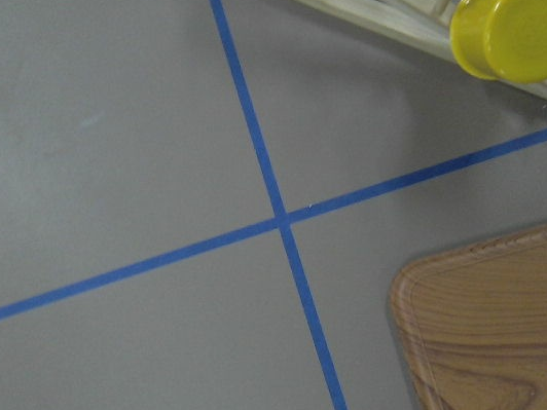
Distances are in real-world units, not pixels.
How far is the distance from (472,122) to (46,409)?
41.9 centimetres

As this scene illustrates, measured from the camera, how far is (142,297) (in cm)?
42.2

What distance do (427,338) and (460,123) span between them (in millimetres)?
177

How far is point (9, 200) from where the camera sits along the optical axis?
0.45m

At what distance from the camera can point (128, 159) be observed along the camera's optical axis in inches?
17.40

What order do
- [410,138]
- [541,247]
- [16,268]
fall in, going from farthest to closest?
1. [16,268]
2. [410,138]
3. [541,247]

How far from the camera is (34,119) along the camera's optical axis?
46.0 cm

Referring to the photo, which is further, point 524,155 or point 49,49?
point 49,49

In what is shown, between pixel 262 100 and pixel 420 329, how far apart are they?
0.23m

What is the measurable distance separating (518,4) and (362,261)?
8.37 inches

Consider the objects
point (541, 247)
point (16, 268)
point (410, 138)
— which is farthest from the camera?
point (16, 268)

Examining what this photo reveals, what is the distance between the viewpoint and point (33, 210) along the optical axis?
447 mm

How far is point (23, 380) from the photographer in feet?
1.40

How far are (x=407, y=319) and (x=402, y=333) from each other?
1.2 centimetres

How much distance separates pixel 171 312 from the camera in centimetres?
41.7

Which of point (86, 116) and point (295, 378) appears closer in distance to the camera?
point (295, 378)

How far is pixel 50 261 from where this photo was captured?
1.437 ft

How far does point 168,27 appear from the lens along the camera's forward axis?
1.492ft

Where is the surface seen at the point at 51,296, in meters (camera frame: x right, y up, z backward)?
(-0.184, -0.076, -0.433)

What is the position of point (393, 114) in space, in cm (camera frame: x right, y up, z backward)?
(10.0, 7.6, -41.5)

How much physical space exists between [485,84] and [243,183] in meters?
0.22

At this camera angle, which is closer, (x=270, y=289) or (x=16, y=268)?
(x=270, y=289)

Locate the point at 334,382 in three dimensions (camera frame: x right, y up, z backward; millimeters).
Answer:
(48, -140, -389)
